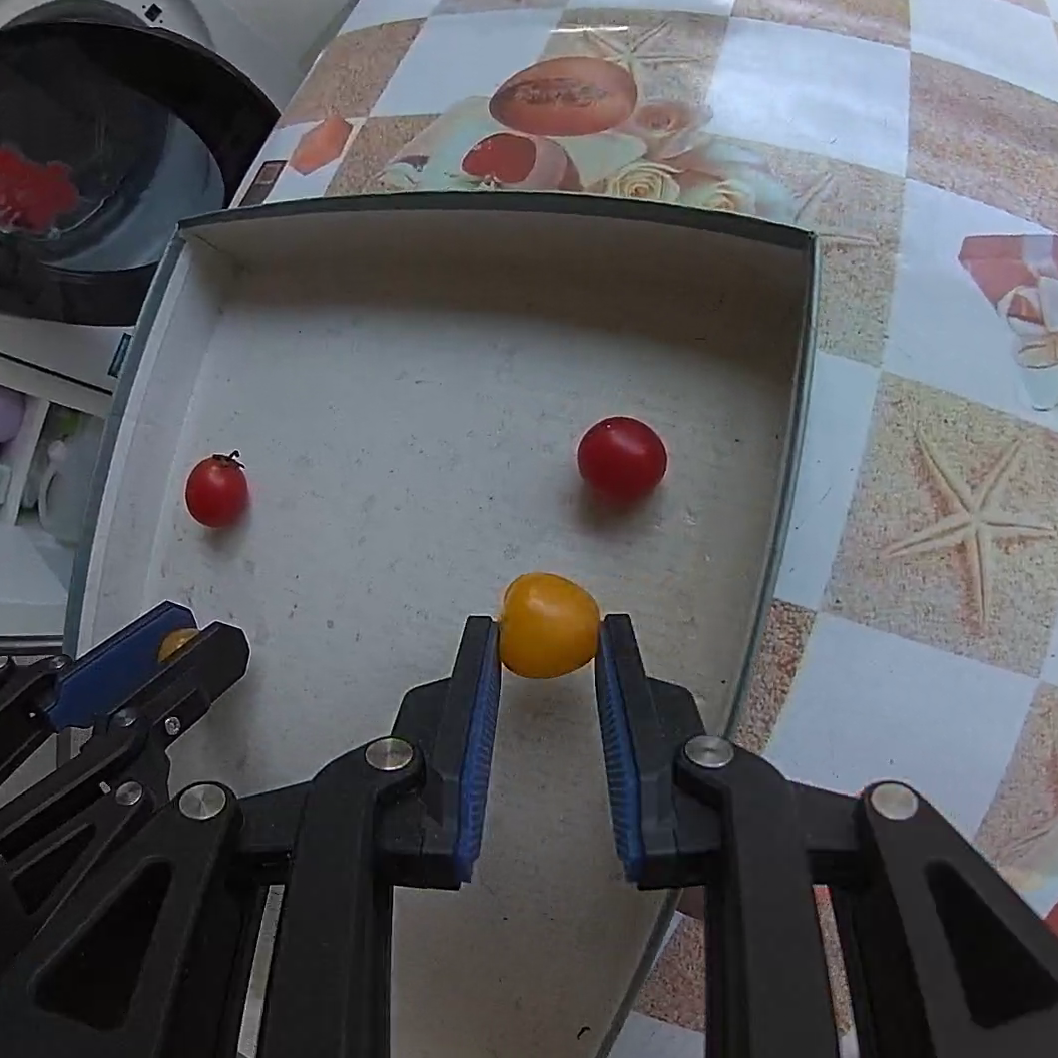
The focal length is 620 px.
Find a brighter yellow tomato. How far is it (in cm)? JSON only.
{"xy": [547, 625], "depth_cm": 11.3}
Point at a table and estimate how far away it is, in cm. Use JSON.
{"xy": [961, 99], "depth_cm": 13.8}
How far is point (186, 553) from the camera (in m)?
0.192
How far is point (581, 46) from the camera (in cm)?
18.4
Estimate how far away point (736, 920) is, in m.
0.048
